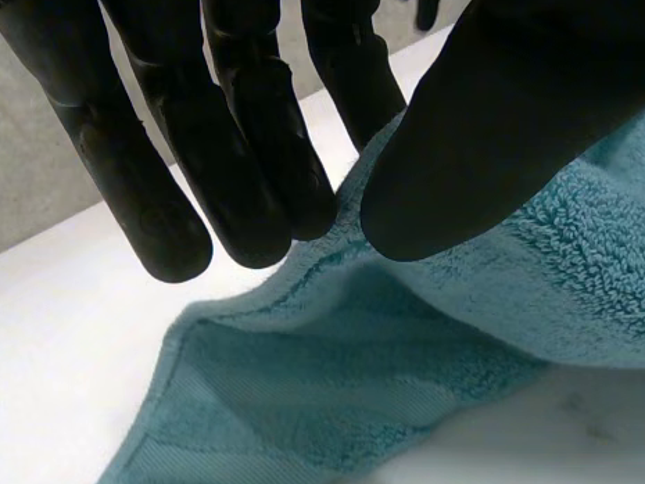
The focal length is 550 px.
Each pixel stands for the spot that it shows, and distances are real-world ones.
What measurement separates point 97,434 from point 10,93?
1.585 feet

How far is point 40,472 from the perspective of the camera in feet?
1.105

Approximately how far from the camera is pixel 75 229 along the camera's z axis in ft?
2.202

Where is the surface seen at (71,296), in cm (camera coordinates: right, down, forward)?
(-24.5, 5.3, 52.5)

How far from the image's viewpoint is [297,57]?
33.50 inches

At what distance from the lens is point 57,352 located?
446 millimetres

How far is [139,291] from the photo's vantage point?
1.624ft

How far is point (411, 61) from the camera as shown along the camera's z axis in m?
0.890

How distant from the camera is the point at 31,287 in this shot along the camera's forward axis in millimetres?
567

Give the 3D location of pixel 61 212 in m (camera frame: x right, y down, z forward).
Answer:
(-0.340, -0.038, 0.708)

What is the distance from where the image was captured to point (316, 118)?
77.8 cm

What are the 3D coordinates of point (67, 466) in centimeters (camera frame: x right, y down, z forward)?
(-16.2, 14.3, 33.5)

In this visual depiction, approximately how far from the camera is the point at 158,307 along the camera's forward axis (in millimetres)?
465
